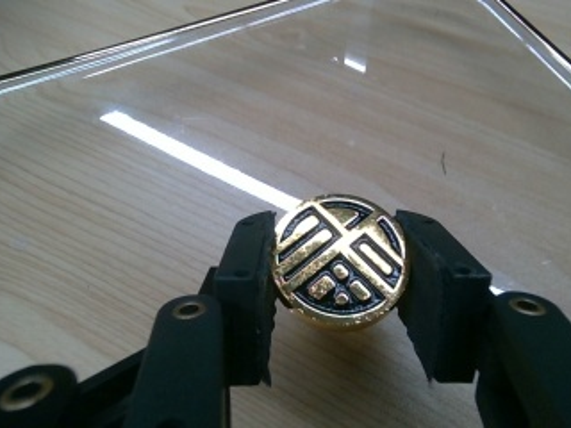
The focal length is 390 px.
Input: Tell me by how much point x=15, y=213 is farther from the camera than point x=309, y=393. Use a full sentence.
Output: Point x=15, y=213 is more remote from the camera than point x=309, y=393 by 35 mm.
Input: Of the two, point x=288, y=184 and point x=4, y=106, which one is farther back? Use a full sentence.
Output: Seen from the camera, of point x=288, y=184 and point x=4, y=106 the further one is point x=4, y=106.
Input: Estimate the distance between the camera and point x=9, y=59. Tell me briefly.
Output: The range from the camera to point x=9, y=59 is 192 mm.
Input: Need depth of point x=63, y=132 from the camera. Tell me briefly.
Output: Point x=63, y=132 has a depth from the camera of 166 mm.
Input: how far away is point x=9, y=59 from point x=495, y=120
Tell me briefly.
Output: Between point x=495, y=120 and point x=9, y=59, the distance is 227 mm.
